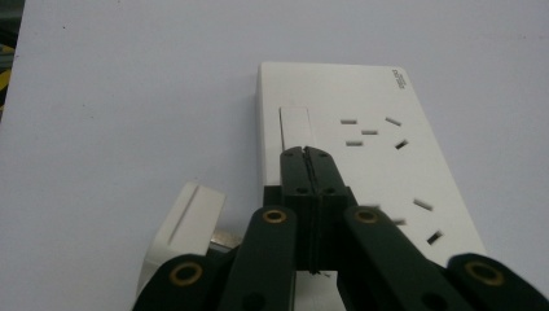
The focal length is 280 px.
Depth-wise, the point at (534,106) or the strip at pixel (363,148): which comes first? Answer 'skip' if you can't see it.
the strip at pixel (363,148)
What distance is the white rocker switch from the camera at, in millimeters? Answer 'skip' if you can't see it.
131 mm
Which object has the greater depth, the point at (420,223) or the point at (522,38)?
the point at (522,38)
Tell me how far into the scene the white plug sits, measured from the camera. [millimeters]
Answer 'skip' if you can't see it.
89 mm
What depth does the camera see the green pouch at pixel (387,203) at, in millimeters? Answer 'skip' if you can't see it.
skip
